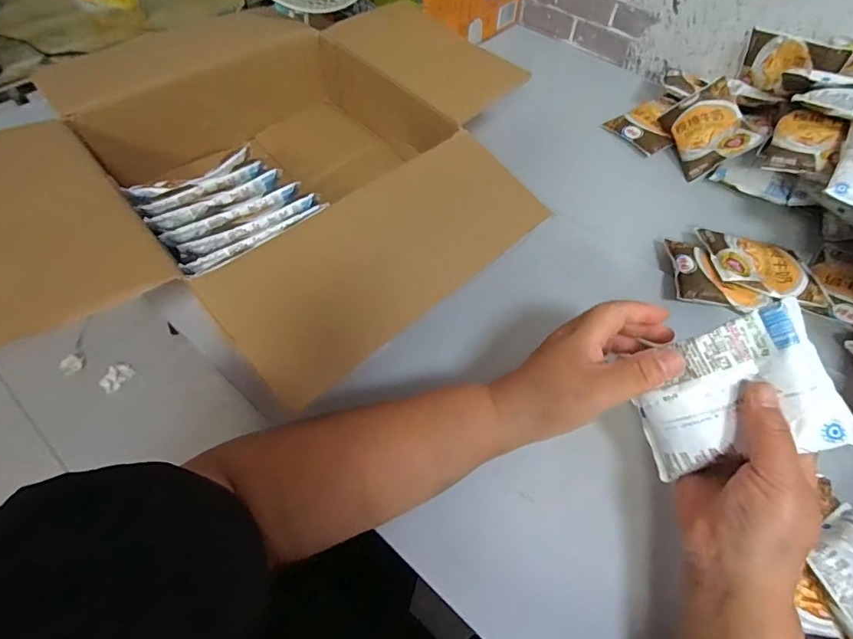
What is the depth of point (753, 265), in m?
0.497
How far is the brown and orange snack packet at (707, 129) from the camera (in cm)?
62.6
